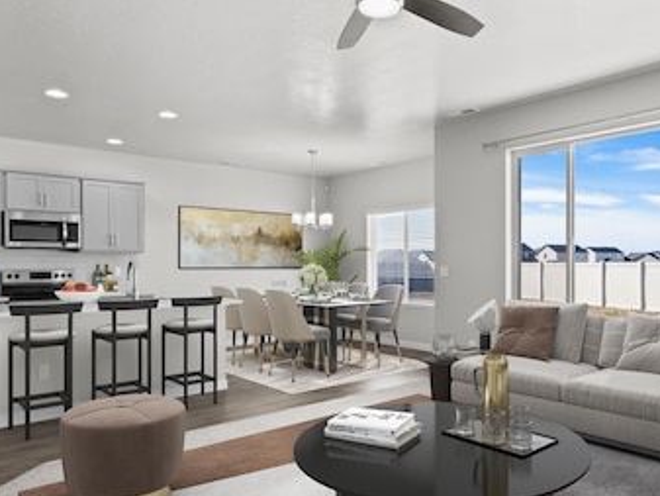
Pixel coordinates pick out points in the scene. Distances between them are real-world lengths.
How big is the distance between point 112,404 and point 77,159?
16.7 ft

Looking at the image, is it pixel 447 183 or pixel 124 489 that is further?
pixel 447 183

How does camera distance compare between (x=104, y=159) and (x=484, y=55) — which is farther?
(x=104, y=159)

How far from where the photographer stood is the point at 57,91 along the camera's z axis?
5.04 meters

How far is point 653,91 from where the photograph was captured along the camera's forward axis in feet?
13.8

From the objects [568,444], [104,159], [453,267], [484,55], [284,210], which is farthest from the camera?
[284,210]

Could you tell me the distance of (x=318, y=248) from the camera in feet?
31.2

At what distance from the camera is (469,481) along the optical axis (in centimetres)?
198

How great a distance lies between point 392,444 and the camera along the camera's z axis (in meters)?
2.34

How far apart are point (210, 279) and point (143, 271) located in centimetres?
96

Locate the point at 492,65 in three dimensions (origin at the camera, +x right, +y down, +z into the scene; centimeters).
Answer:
(124, -137, 417)

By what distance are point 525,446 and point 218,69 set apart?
346 centimetres

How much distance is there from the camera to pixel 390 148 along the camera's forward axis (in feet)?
23.4

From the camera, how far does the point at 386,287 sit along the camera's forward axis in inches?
287

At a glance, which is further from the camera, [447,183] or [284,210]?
[284,210]

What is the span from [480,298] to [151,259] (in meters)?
4.60

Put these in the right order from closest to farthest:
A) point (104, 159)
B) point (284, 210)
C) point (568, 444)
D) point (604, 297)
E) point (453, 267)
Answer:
point (568, 444) < point (604, 297) < point (453, 267) < point (104, 159) < point (284, 210)

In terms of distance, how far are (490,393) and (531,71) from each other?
9.40 ft

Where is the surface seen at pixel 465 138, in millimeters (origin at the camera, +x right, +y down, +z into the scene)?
(1419, -1132, 5730)

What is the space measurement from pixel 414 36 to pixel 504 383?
7.67 feet

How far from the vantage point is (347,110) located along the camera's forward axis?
17.9 feet

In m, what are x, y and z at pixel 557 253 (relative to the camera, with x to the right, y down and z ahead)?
(2.15, 0.06, 5.10)

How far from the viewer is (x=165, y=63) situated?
14.1 feet
